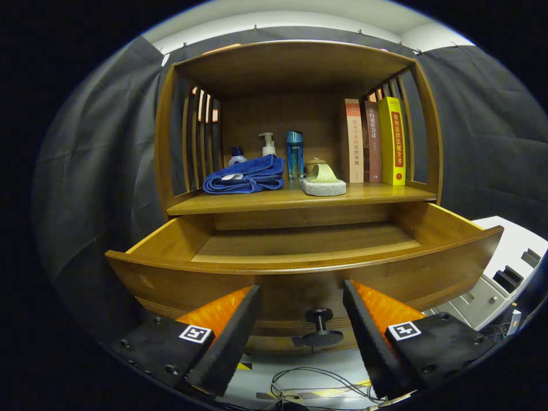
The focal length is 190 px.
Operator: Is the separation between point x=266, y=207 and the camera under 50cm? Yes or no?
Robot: Yes.
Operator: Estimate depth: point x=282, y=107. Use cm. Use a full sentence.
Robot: Seen from the camera, point x=282, y=107 lies at a depth of 57.2cm.
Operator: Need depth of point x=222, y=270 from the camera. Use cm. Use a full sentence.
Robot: From the viewpoint of this photo, point x=222, y=270 is 13.7cm away.
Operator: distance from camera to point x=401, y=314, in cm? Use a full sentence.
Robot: The photo places point x=401, y=314 at a depth of 6.9cm.
